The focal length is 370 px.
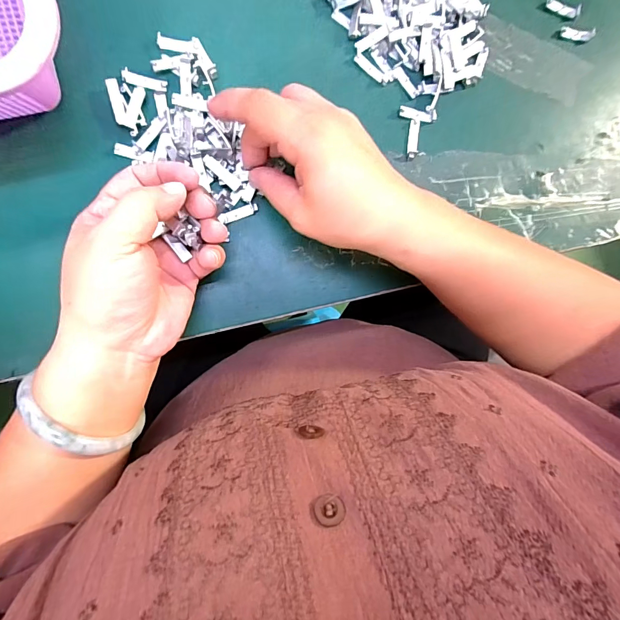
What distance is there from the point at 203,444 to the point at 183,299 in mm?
86

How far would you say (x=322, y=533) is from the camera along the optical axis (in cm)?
15.2

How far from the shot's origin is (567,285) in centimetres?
23.3

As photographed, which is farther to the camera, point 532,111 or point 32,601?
point 532,111

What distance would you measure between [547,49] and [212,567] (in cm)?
41.5

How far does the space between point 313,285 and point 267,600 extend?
0.613ft

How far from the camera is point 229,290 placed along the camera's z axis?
0.265m

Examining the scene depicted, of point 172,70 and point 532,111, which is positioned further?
point 532,111

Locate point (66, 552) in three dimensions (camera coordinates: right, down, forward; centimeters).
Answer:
(-11.3, 11.3, 17.4)

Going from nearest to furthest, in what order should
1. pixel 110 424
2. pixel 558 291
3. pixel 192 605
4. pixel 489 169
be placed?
1. pixel 192 605
2. pixel 110 424
3. pixel 558 291
4. pixel 489 169

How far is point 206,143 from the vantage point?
259mm

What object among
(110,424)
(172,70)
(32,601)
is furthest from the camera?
(172,70)

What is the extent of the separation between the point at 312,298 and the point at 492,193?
16.6cm

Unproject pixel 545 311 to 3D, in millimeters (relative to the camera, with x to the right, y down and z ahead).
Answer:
(145, 1, 230)

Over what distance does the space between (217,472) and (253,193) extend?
18.2 cm

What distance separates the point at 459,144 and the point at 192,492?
29.8 centimetres

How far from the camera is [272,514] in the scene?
0.154 meters

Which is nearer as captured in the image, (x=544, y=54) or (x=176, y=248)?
(x=176, y=248)

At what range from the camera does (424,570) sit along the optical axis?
0.139 m

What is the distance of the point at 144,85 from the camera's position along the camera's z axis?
9.93 inches

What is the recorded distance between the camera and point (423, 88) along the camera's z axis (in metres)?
0.282

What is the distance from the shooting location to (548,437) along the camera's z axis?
0.170 metres

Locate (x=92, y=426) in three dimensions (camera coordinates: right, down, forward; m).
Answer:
(-0.115, 0.062, 0.198)
